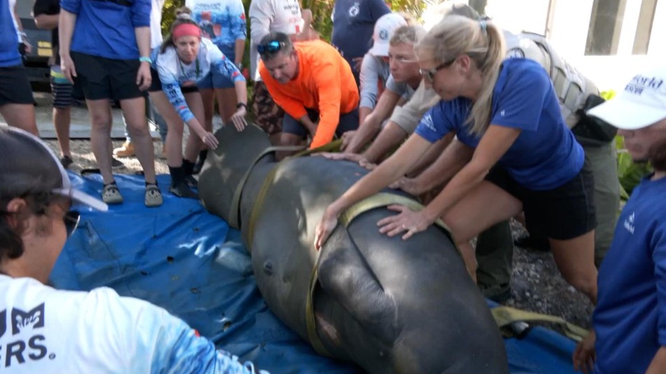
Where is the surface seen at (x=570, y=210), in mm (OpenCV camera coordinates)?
(1142, 114, 2801)

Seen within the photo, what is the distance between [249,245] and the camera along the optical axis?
3536 mm

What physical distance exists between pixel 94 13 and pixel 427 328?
3.68 m

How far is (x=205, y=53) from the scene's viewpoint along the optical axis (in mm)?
4793

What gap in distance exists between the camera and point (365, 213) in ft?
8.39

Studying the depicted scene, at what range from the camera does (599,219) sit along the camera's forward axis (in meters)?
3.57

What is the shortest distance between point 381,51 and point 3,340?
3508 millimetres

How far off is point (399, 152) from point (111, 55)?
286 cm

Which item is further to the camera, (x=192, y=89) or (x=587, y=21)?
(x=587, y=21)

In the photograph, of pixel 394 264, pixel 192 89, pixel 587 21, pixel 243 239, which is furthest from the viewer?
pixel 587 21

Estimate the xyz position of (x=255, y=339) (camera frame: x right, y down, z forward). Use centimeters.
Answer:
(-41, 80, 302)

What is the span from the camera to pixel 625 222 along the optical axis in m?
1.88

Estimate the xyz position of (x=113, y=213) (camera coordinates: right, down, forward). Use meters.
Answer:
(-1.75, 0.21, 4.59)

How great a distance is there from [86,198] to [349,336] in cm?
139

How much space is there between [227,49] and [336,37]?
42.8 inches

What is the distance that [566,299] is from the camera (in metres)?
3.84

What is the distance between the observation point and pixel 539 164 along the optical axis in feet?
9.03

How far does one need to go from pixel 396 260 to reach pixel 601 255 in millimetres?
1851

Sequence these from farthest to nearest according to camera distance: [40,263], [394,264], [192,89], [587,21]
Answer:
[587,21]
[192,89]
[394,264]
[40,263]

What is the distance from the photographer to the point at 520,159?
8.95ft

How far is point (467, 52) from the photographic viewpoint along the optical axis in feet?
8.12

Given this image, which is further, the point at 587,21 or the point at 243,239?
the point at 587,21

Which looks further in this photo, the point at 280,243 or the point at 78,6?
the point at 78,6
